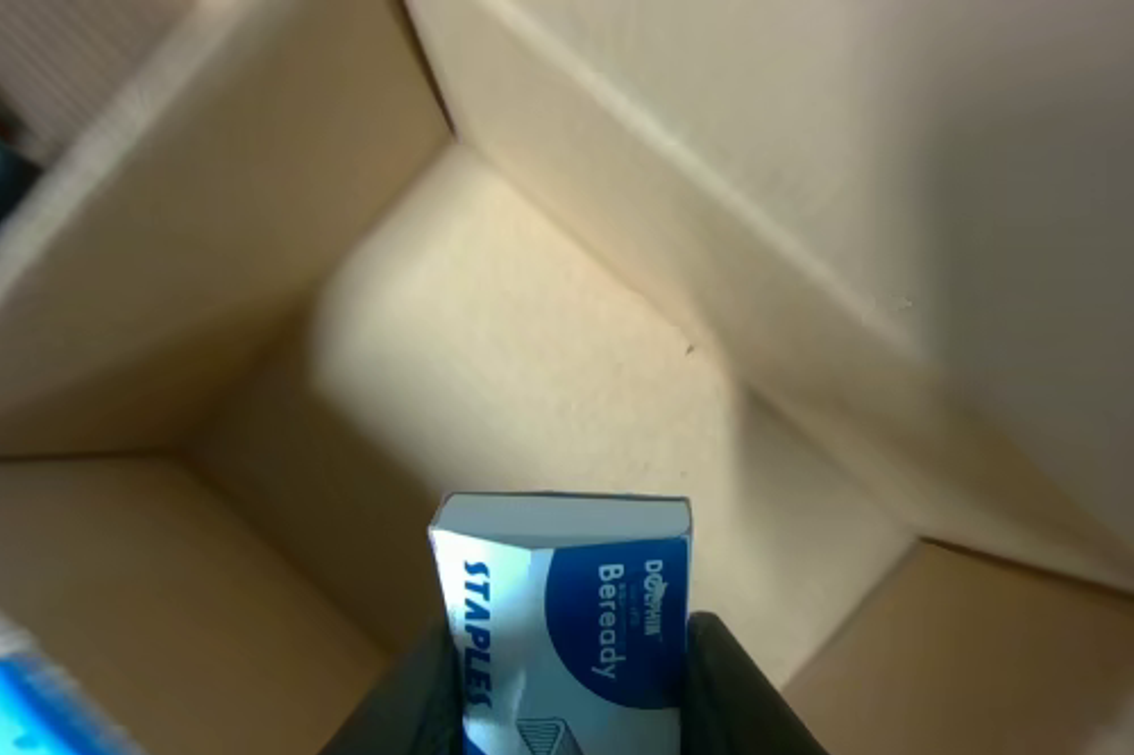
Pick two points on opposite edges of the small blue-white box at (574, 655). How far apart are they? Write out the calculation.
Actual span: about 2.5 cm
Edge pixels: (459, 655), (683, 655)
Apparent span = 683 - 459 = 224 px
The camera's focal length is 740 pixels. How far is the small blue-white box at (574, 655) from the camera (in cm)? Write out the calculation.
Distance from the camera = focal length * actual span / apparent span = 740 * 2.5 / 224 = 8.3 cm
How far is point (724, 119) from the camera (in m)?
0.122
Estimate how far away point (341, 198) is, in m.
0.195
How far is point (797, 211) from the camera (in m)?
0.119
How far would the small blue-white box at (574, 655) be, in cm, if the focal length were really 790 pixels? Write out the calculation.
Distance from the camera = focal length * actual span / apparent span = 790 * 2.5 / 224 = 8.8 cm
